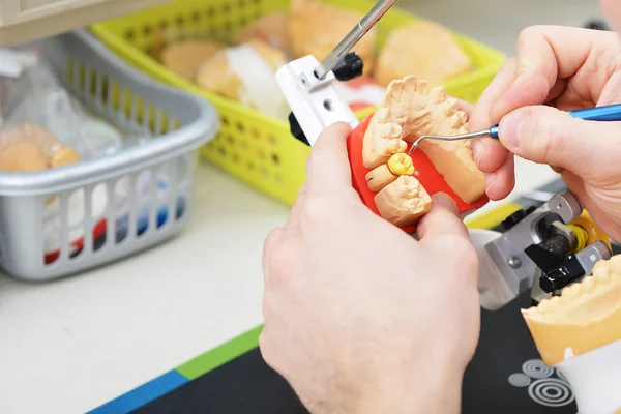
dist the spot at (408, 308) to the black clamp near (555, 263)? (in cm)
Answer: 8.6 cm
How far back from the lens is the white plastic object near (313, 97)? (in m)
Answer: 0.545 m
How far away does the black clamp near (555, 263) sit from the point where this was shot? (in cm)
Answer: 50.6 cm
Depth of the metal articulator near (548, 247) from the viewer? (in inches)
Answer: 20.3 in
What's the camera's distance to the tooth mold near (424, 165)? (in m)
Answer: 0.525 m
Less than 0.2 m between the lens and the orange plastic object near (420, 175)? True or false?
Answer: False
